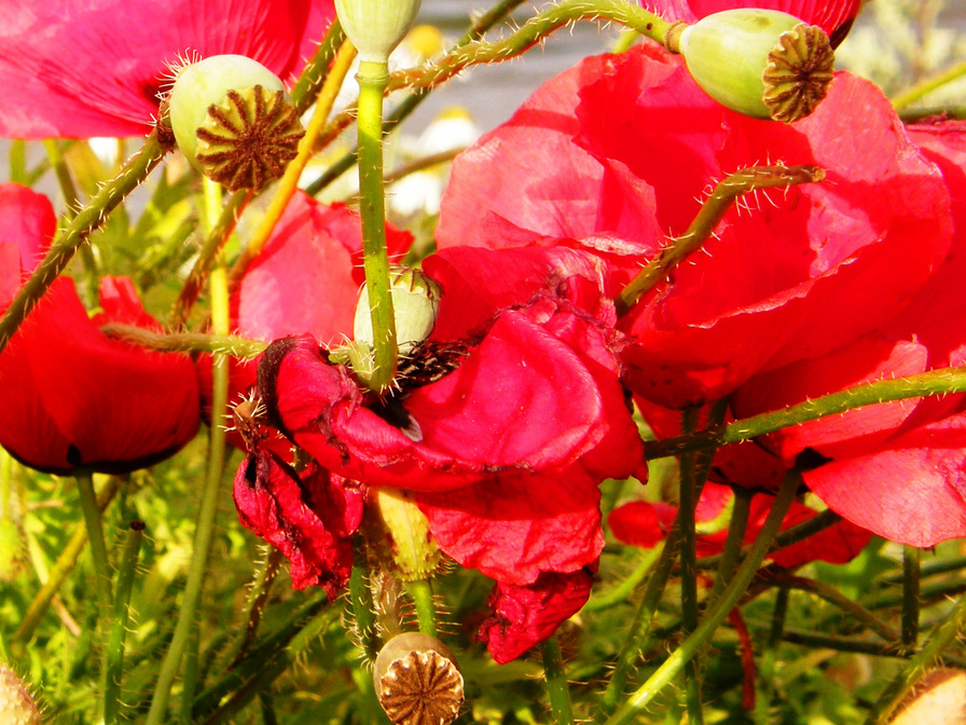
Q1. How wide must the gripper open to fit around the poppy seed pod at (760, 62)?
A1. 12 millimeters

Q2. Which has the lower depth value, the red poppy flower at (652, 188) or the poppy seed pod at (760, 62)?
A2. the poppy seed pod

Q3. What's the 3D distance the red poppy flower at (652, 188) to the poppy seed pod at (760, 62)?
A3. 51 millimeters

Q4. I'd like the real length of the poppy seed pod at (760, 62), please.
A4. 18 millimeters

